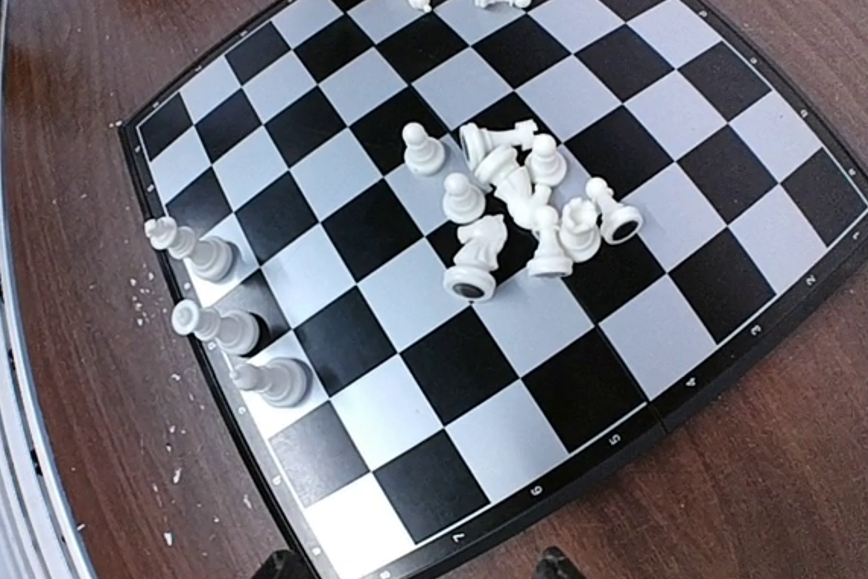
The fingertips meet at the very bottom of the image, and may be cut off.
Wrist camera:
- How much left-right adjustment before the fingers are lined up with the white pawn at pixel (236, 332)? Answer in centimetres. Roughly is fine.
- Left: 7 cm.
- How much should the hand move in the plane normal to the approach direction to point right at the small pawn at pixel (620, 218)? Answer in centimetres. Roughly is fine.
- Right: 7 cm and up: 5 cm.
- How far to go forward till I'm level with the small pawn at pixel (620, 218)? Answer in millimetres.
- 98 mm.
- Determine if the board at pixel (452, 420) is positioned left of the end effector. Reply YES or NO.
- NO.
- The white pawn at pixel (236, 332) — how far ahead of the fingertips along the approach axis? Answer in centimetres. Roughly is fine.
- 11 cm.
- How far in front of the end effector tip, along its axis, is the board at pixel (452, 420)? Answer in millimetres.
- 83 mm.
